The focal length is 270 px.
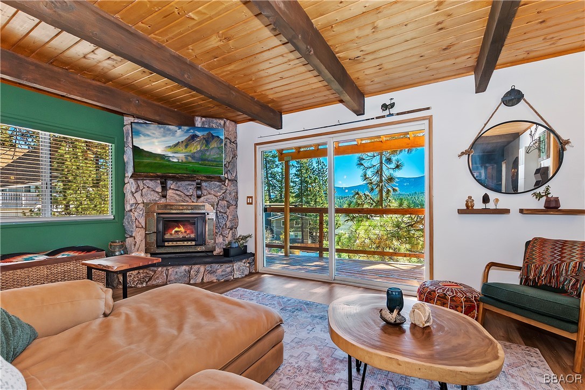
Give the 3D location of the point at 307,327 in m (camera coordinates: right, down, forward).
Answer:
(0.14, 1.21, 2.49)

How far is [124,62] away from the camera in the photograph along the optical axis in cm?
278

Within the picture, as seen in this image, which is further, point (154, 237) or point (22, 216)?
point (154, 237)

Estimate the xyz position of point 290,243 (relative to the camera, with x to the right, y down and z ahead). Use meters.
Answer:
(-0.04, 0.80, 4.53)

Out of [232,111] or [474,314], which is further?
[232,111]

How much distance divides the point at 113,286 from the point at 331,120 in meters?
3.85

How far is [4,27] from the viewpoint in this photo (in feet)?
7.47

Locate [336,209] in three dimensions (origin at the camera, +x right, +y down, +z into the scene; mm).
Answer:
(680, 218, 4152)

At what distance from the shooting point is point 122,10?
2.04 meters

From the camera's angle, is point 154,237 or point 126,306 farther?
point 154,237

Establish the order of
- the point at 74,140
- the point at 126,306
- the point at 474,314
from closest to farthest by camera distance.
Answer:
the point at 126,306, the point at 474,314, the point at 74,140

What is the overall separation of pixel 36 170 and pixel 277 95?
3106mm

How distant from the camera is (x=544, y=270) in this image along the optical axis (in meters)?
2.36

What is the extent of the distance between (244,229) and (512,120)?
13.1 feet

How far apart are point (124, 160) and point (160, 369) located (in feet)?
12.3

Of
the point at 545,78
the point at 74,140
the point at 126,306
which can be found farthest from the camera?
the point at 74,140

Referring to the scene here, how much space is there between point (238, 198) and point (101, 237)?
6.88ft

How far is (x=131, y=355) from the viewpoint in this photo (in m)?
1.19

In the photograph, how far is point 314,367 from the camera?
188 cm

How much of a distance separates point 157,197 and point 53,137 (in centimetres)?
143

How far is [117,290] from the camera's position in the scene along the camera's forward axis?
361 cm

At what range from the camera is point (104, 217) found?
12.8 ft

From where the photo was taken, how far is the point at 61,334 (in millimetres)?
1370
